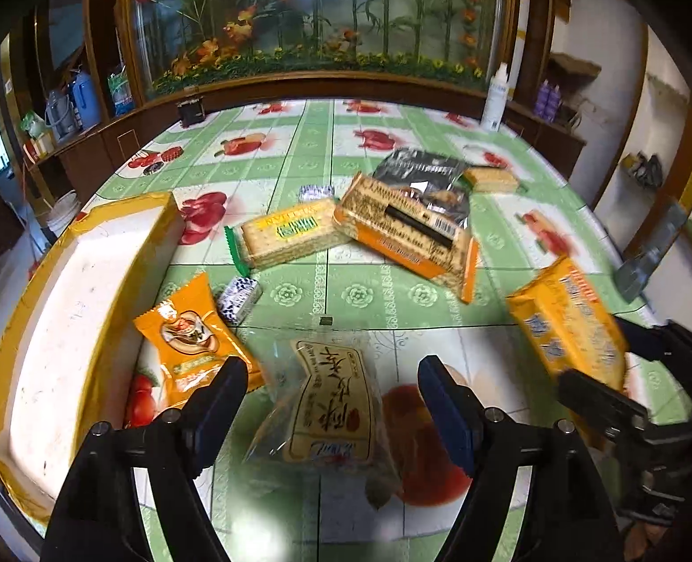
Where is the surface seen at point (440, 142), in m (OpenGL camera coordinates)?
(0.163, 0.234, -0.403)

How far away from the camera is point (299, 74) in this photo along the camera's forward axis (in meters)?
0.927

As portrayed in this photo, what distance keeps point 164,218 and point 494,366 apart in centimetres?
28.4

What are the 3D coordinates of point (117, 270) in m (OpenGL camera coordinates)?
(-0.224, 0.012, -0.200)

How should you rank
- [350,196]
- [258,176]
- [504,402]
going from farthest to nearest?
[258,176], [350,196], [504,402]

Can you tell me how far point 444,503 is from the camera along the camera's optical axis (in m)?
0.109

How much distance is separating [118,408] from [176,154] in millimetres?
394

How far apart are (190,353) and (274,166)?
0.258 metres

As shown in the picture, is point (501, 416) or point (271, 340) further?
point (271, 340)

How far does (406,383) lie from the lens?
0.519ft

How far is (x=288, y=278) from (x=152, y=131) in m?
1.441

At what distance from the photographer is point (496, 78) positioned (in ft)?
1.318

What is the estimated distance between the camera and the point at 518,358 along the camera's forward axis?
0.169m

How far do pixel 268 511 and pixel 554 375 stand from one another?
0.526 ft

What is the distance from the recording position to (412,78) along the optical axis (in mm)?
983

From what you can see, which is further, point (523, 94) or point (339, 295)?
point (523, 94)

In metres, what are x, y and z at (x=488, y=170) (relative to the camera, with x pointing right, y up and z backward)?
(0.190, 0.146, -0.309)

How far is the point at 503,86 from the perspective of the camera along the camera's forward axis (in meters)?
0.404

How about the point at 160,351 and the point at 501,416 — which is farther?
the point at 160,351

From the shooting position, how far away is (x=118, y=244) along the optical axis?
221 millimetres

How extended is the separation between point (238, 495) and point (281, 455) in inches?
2.08

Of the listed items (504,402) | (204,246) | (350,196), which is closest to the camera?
(504,402)

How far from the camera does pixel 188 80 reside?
87.3 cm
